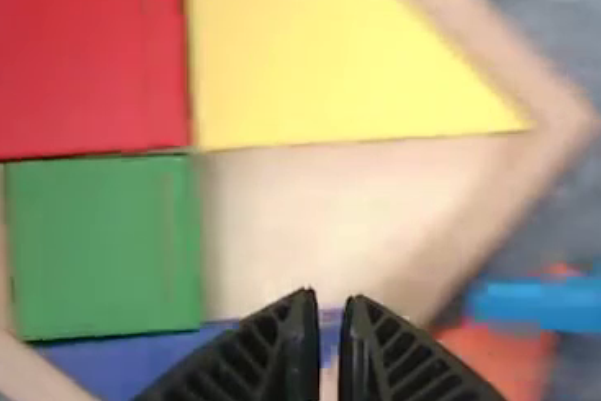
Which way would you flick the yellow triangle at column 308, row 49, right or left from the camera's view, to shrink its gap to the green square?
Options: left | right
left
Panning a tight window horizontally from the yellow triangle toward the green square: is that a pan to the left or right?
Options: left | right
left
